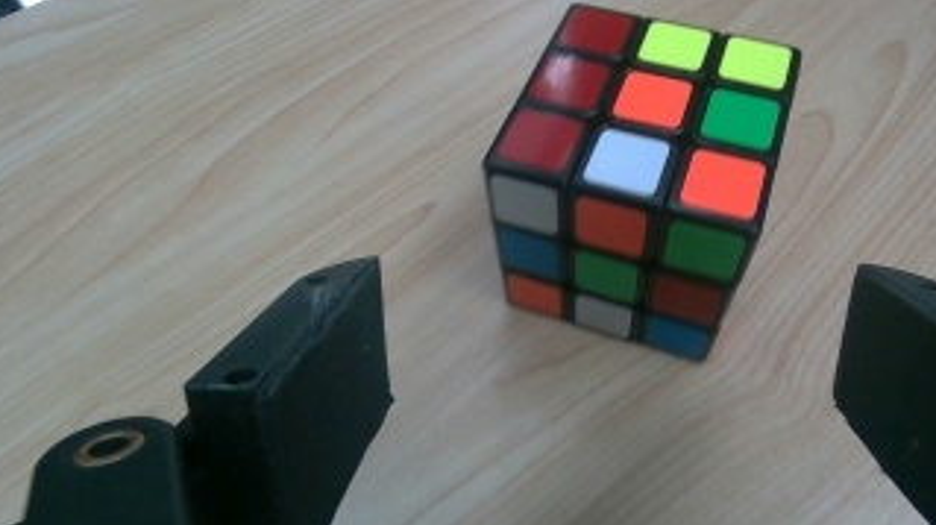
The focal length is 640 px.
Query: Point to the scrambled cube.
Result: column 635, row 177
